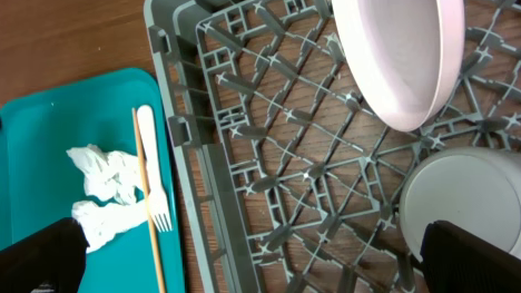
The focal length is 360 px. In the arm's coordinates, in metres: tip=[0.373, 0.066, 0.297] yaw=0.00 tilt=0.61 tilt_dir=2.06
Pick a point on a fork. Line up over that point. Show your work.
Fork: at (158, 203)
Spot straight below the gripper: (344, 169)
Gap right in the image ≈ -0.220 m
Gap up in the image ≈ -0.047 m
Image right, in the arm's axes = (cos(yaw), sin(yaw)) = (cos(0.00), sin(0.00)) = (1.000, 0.000)
Image up, in the arm's axes = (-sin(yaw), cos(yaw)) = (0.000, 1.000)
Move = gap right × image right + gap up × image up = -0.220 × (1.000, 0.000) + (-0.047) × (0.000, 1.000) = (-0.220, -0.047) m
Goal = tip + move = (0.373, 0.066) + (-0.220, -0.047) = (0.153, 0.019) m
Distance to move = √((-0.220)² + (-0.047)²) = 0.225 m
Lined up to begin with (within 0.02 m)? 0.225 ≥ 0.02, so no
